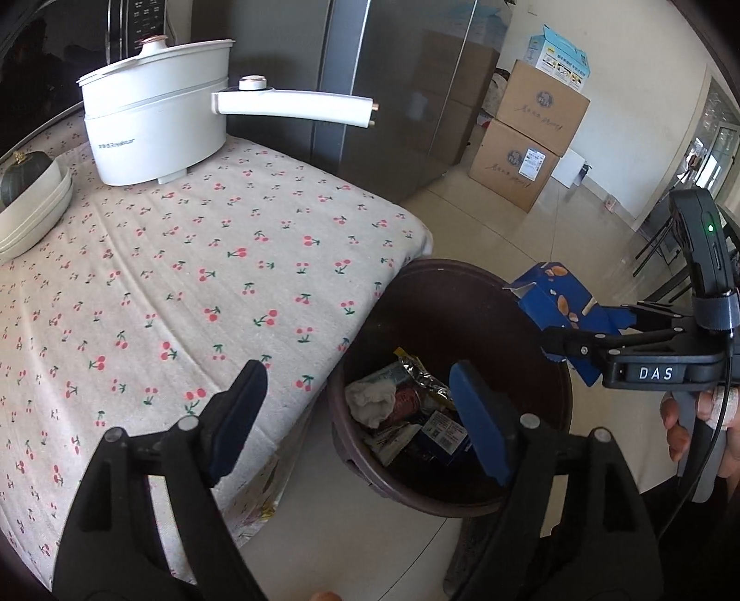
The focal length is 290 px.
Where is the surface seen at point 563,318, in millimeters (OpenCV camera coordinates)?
(152, 20, 169)

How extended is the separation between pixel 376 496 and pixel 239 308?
0.396 m

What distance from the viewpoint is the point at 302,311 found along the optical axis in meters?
0.205

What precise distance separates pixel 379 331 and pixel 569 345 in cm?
28.4

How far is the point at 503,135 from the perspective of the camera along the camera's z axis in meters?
0.924

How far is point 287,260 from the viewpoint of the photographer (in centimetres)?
23.6

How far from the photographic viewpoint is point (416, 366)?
1.341 ft

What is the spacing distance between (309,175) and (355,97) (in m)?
0.117

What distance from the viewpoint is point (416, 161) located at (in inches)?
28.25

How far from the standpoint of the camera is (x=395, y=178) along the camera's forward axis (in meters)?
0.668

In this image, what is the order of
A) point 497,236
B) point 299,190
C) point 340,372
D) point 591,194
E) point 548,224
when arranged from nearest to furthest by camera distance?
point 340,372
point 299,190
point 497,236
point 548,224
point 591,194

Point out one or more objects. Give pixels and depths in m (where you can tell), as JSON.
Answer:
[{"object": "cherry-print cloth", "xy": [208, 259], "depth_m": 0.222}, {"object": "small barcoded carton", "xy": [444, 435], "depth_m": 0.363}, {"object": "foil wrapper", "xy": [426, 377], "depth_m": 0.404}, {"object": "white pot", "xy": [157, 125], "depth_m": 0.228}, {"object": "bowl", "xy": [37, 208]}, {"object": "blue box", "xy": [560, 300], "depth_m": 0.178}]

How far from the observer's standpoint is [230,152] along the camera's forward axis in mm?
360

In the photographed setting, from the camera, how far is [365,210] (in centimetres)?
30.0

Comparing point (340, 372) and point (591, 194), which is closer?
point (340, 372)

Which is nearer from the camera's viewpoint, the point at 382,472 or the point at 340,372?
the point at 382,472

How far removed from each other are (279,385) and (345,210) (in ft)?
0.648

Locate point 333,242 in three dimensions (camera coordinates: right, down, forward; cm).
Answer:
(-2.2, -4.4, 25.7)
